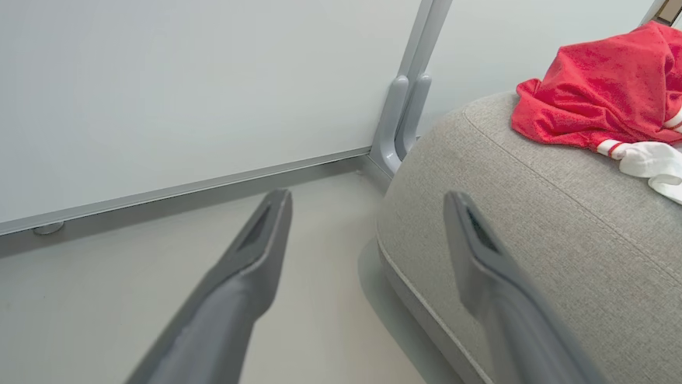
depth of the grey wall post at (414,70)	28.2 in
closest between pixel (426,315) and pixel (592,110)	pixel (592,110)
lens-to-pixel (142,244) distance	22.7 in
pixel (220,190) vs pixel (508,371) nearer camera	pixel (508,371)
pixel (167,267) distance from lens	22.0 in
distance from camera to pixel (97,141)	18.7 in
